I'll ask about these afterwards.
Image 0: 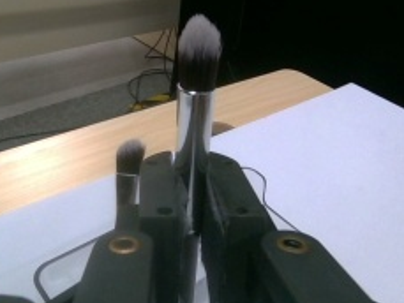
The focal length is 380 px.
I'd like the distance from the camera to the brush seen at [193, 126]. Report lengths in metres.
0.089 m.
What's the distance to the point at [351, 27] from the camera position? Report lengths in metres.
1.097 m.
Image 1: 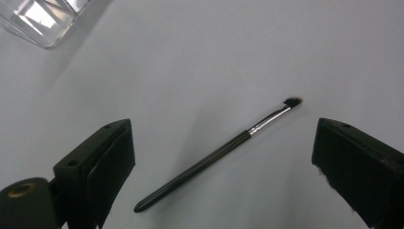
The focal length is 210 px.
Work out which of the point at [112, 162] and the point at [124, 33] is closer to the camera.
The point at [112, 162].
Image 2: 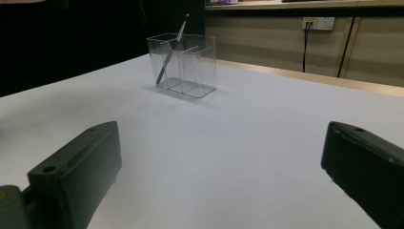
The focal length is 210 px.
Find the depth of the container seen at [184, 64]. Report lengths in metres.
0.363 m.
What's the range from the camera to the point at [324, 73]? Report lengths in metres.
1.367 m.
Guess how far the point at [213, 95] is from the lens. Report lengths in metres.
0.387 m.
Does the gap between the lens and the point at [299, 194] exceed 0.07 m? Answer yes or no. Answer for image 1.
Yes.
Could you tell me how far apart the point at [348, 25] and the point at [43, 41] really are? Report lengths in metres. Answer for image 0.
1.026 m.
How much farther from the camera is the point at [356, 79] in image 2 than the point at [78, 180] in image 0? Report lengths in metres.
0.933 m.
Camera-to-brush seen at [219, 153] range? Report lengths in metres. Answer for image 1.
0.161 m.
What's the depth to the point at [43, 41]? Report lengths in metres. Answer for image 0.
1.374 m.
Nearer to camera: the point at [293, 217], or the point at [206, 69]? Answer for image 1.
The point at [293, 217].
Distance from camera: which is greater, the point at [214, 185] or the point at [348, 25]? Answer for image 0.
The point at [348, 25].
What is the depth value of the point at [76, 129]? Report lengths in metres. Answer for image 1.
0.167 m.
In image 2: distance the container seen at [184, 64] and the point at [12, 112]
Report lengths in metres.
0.342 m.
